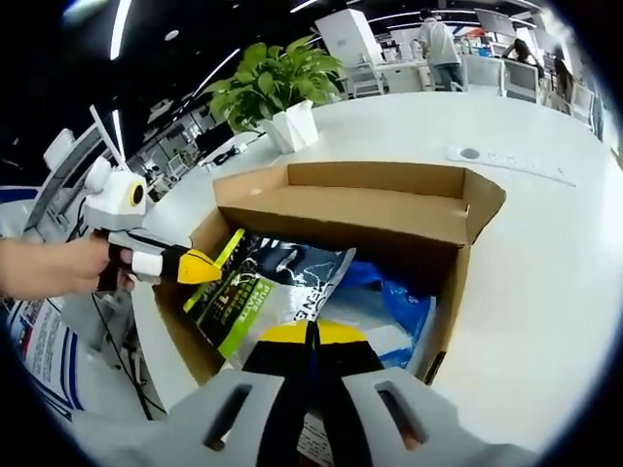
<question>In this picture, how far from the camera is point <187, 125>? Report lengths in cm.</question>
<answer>It's roughly 492.7cm from the lens.</answer>
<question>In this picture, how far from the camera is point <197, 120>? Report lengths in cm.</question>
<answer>It's roughly 502.9cm from the lens.</answer>
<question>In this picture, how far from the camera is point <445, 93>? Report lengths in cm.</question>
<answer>It's roughly 54.5cm from the lens.</answer>
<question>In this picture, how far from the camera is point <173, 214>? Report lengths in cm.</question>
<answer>It's roughly 70.0cm from the lens.</answer>
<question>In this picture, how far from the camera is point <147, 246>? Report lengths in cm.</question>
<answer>It's roughly 15.6cm from the lens.</answer>
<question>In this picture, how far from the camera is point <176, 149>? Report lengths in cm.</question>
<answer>It's roughly 490.6cm from the lens.</answer>
